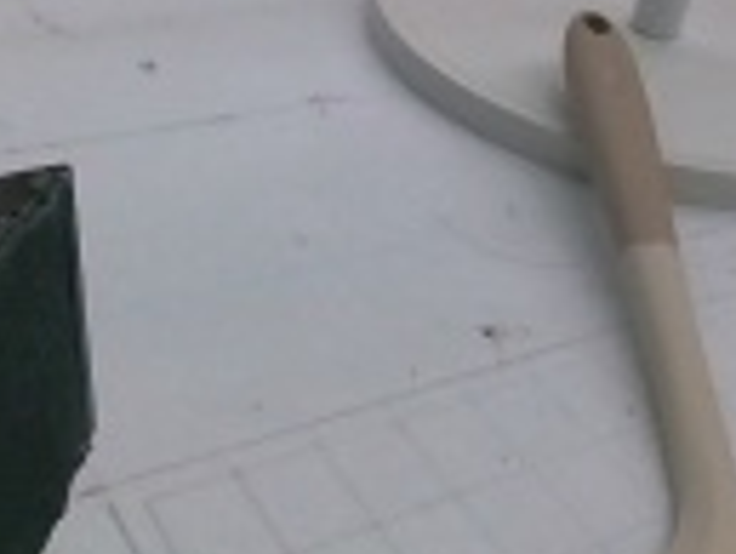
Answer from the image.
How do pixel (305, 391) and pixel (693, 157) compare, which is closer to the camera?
pixel (305, 391)
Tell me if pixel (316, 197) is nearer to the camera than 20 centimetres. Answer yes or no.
no
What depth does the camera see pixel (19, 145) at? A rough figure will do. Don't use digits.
thirty-five centimetres
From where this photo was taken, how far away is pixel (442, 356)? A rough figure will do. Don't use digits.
thirty centimetres
